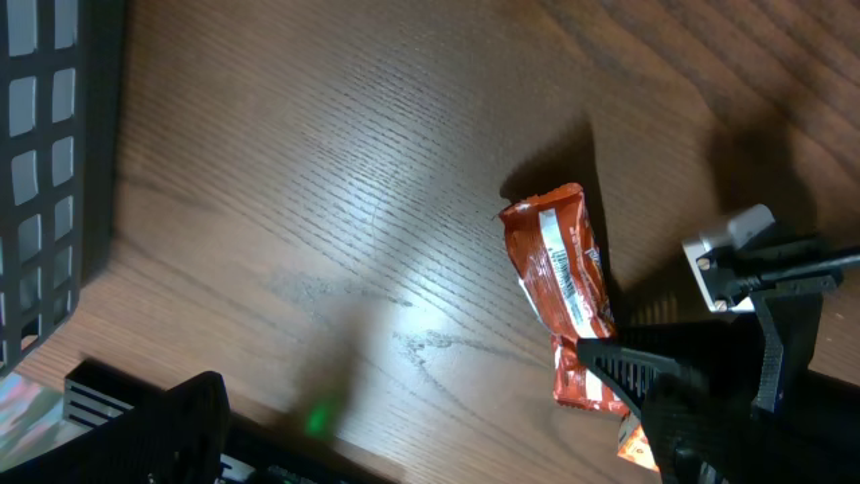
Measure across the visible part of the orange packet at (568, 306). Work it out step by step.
Physical size: about 4.0 cm
Edges: (538, 315), (606, 296)
Size in the image = sqrt((606 - 538)^2 + (315 - 296)^2) = 71 px
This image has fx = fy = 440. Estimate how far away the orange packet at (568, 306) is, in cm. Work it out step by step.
Distance = focal length * physical size / size in the image = 440 * 4.0 / 71 = 24.8 cm
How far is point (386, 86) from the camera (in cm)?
23.8
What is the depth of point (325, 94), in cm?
24.5
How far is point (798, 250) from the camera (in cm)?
18.0
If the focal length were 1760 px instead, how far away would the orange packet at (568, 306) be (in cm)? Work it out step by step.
Distance = focal length * physical size / size in the image = 1760 * 4.0 / 71 = 99.2 cm
